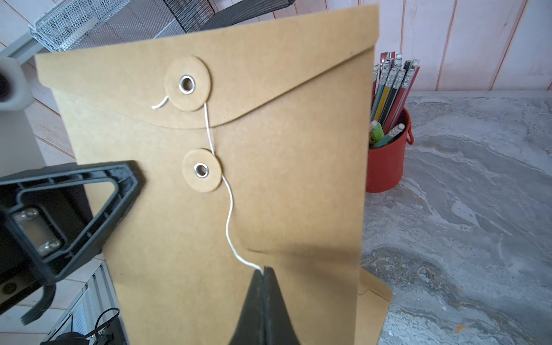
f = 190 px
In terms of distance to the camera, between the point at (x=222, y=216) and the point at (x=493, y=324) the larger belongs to the point at (x=493, y=324).
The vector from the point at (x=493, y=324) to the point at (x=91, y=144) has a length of 0.406 m.
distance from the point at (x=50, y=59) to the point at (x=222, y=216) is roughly 0.118 m
